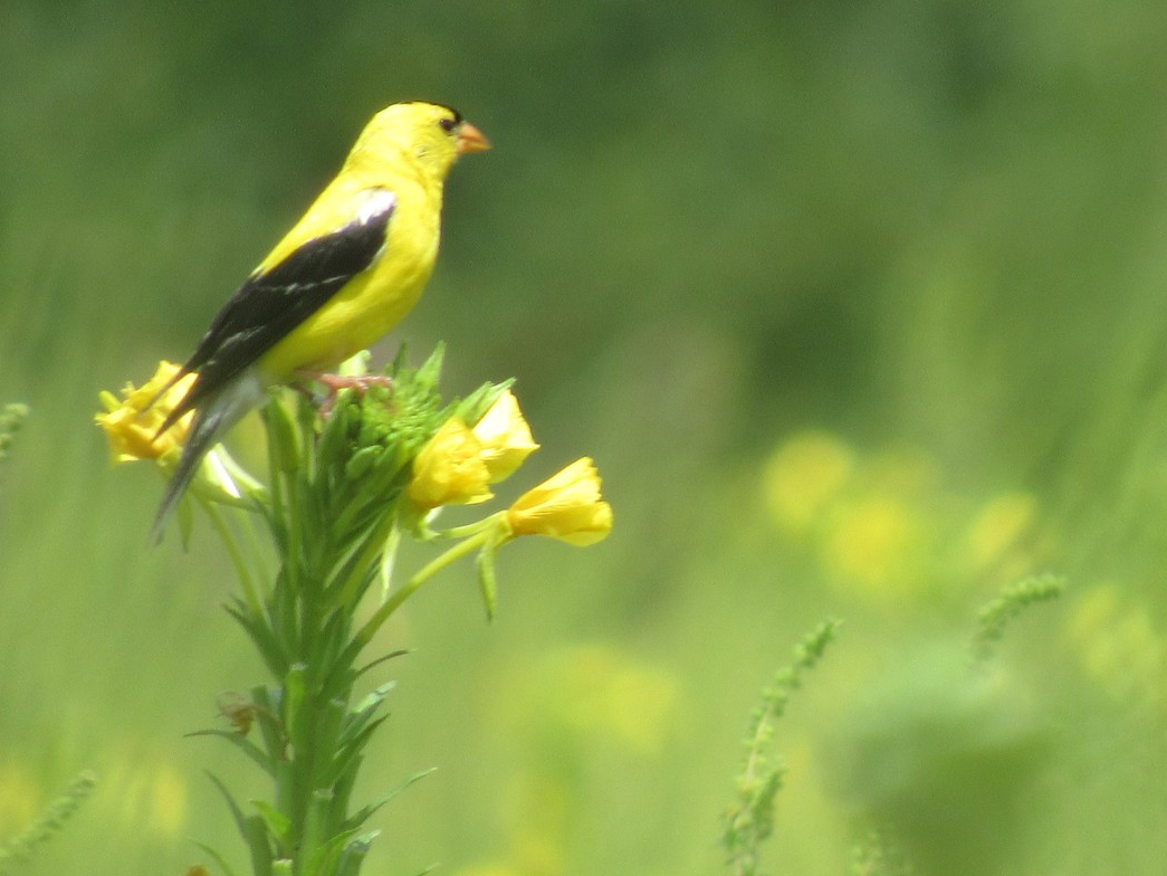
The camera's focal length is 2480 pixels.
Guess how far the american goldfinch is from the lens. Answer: 55.8 cm
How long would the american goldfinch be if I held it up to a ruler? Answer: 11.7 cm
